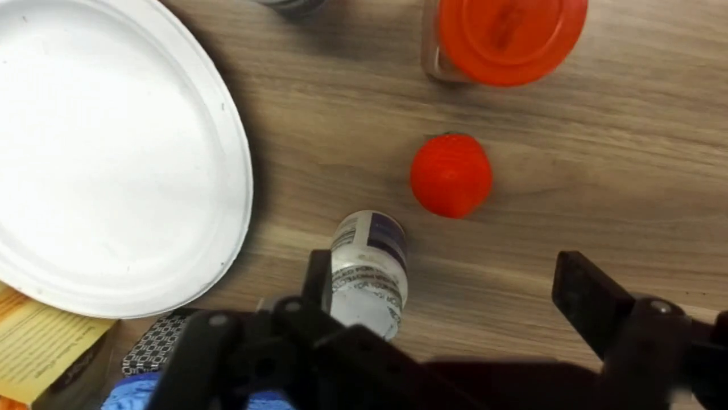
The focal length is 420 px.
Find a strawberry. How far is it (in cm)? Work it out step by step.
Position in the image: (451, 176)
Opposite edges: (451, 134), (451, 217)
Size in pixels = 217 - 134 = 83 px
Actual size ~ 4.4 cm
Distance from the camera = focal length * actual size / size in pixels = 420 * 4.4 / 83 = 22.3 cm
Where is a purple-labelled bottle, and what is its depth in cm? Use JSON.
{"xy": [369, 270], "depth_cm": 19.4}
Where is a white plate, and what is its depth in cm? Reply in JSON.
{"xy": [114, 165], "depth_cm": 26.3}
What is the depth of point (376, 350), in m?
0.090
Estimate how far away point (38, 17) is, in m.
0.235
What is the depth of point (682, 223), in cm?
24.9
